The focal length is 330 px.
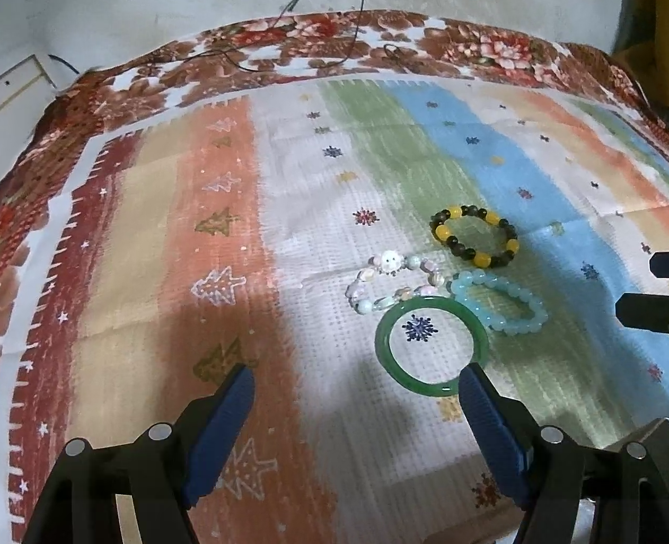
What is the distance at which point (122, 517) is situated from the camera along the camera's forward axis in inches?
4.94

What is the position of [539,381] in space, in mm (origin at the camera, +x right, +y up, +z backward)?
(143, -76, -186)

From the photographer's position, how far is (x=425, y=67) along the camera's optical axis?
23.76 inches

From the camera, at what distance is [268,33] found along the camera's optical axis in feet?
2.266

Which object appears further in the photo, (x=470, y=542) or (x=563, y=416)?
(x=563, y=416)

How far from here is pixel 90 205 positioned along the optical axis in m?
0.324

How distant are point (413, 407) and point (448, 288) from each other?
0.099 meters

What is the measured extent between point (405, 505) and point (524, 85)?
0.858 metres

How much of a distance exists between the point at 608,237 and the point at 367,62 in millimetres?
587

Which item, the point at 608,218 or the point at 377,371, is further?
the point at 608,218

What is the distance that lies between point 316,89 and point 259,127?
151 millimetres

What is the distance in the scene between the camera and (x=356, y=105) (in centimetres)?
44.5

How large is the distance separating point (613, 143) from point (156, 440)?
793 mm

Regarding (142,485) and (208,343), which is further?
(208,343)

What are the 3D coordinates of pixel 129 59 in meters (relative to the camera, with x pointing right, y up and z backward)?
(-0.619, 0.634, -0.670)

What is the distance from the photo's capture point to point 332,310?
228 millimetres

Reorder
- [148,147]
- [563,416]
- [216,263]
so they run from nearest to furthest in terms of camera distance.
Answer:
[563,416] < [216,263] < [148,147]

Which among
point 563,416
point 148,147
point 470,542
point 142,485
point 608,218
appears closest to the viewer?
point 142,485

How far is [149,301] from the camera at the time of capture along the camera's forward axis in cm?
23.4

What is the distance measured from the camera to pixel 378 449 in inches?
6.50

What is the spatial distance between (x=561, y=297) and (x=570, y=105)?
658mm

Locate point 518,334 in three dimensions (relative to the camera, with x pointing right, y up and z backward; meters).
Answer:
(0.135, -0.045, -0.210)

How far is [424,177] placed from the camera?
0.330 metres
